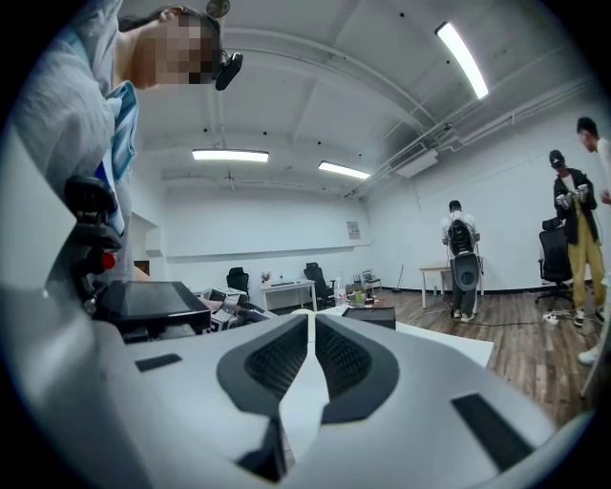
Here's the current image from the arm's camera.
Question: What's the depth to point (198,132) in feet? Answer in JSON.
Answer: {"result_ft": 5.2}

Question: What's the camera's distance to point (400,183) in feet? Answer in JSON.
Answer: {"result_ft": 9.9}

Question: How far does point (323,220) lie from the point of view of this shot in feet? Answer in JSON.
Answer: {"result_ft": 11.5}

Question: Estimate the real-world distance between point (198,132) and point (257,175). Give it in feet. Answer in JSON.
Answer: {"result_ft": 4.4}

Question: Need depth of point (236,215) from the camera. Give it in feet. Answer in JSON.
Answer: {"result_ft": 9.2}

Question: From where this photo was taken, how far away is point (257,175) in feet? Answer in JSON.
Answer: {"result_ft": 8.8}

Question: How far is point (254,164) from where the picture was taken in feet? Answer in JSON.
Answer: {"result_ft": 8.2}

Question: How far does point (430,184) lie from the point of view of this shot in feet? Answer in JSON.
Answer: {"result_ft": 7.8}

